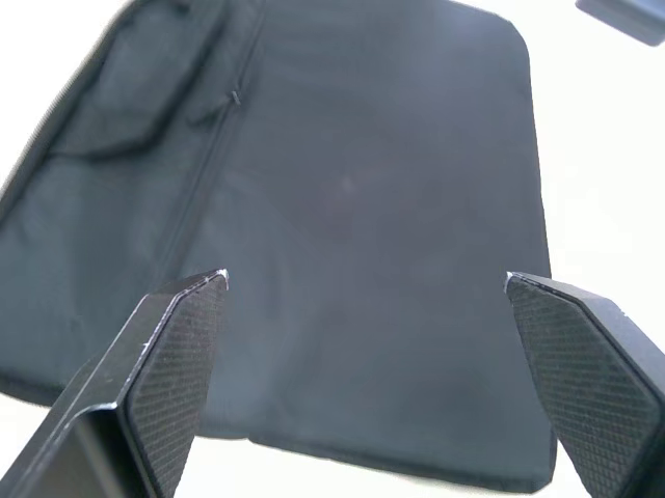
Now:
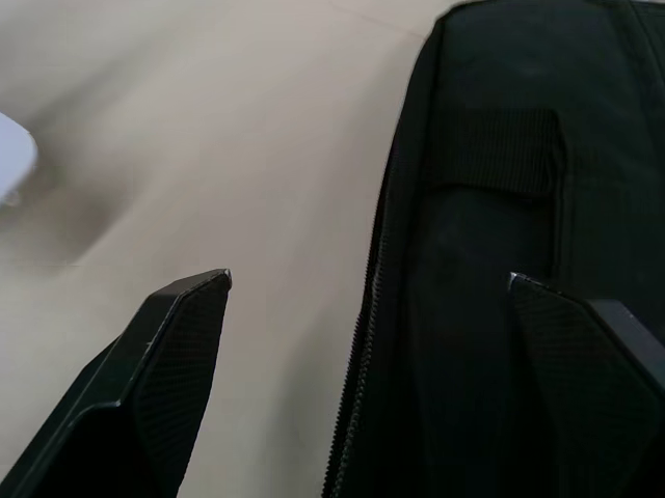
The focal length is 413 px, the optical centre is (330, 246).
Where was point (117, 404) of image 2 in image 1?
on the gripper
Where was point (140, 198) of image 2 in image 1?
out of view
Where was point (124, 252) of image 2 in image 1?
out of view
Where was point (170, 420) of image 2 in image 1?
on the gripper
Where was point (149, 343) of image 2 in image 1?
on the gripper
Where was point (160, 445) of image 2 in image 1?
on the gripper
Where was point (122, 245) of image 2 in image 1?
out of view
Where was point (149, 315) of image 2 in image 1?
on the gripper
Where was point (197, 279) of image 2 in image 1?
on the gripper
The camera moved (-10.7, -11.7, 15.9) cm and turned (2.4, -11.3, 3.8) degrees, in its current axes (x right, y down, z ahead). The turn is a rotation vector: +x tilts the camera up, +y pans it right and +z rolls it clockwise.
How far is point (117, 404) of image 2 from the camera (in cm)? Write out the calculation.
Same point in image 1: it moves with the camera, so can't triangulate
Depth: about 5.6 cm
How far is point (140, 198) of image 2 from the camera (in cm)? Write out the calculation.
Same point in image 1: out of view, so can't triangulate
Depth: about 20.6 cm
